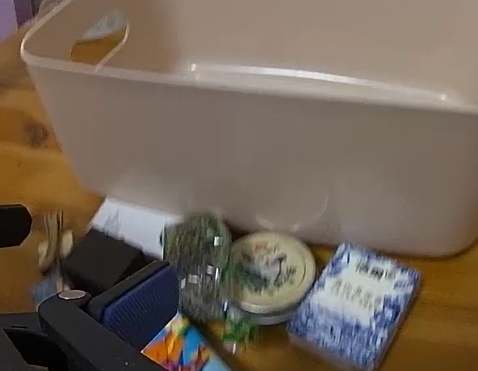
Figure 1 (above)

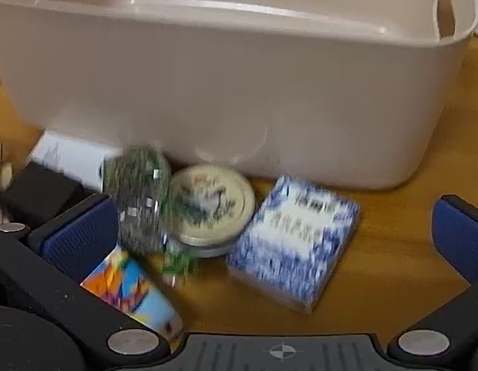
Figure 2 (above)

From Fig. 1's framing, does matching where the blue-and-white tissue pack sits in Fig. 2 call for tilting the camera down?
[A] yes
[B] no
[A]

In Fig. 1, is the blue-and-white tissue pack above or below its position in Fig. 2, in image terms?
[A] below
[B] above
[A]

